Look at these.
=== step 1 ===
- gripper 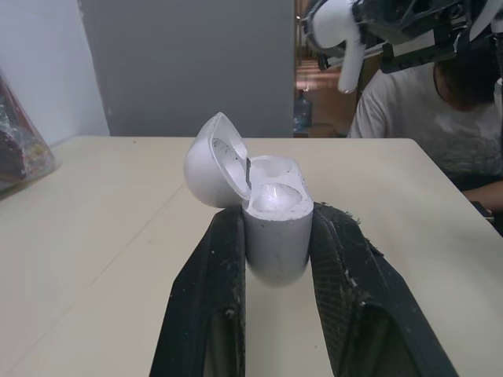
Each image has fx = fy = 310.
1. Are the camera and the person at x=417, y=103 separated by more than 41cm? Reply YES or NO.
YES
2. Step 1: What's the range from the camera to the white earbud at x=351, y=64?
16.5cm or so.
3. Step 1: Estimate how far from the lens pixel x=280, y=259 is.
Maybe 8.5cm.
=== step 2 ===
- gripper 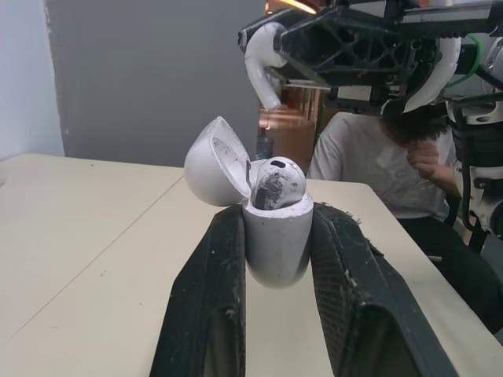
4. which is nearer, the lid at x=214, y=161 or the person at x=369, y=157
The lid is in front.
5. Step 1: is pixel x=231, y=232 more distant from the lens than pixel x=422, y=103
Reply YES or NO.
NO
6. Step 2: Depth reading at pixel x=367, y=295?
Roughly 5.9cm.
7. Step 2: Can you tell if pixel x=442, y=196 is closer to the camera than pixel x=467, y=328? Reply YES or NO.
NO
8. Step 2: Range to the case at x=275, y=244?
Its depth is about 8.2cm.
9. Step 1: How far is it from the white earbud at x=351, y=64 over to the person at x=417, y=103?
roughly 80.5cm
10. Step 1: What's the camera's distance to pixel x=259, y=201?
8.8cm.
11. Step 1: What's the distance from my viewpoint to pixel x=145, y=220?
About 38.1cm from the camera.
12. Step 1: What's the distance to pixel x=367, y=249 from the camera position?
Estimated at 6.8cm.
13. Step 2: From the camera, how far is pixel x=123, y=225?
Maybe 41.0cm.
